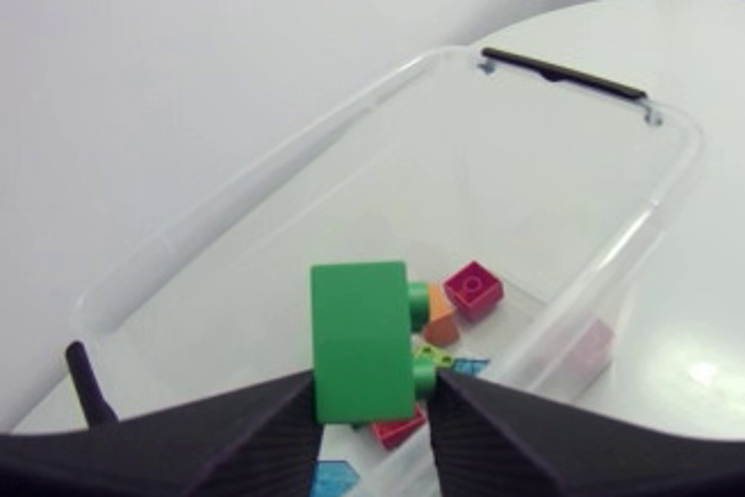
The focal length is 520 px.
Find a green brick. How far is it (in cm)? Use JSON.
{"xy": [358, 290], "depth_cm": 10.1}
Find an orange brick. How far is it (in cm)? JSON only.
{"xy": [445, 324], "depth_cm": 35.1}
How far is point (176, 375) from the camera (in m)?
0.274
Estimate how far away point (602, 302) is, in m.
0.166
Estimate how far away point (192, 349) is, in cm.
27.7
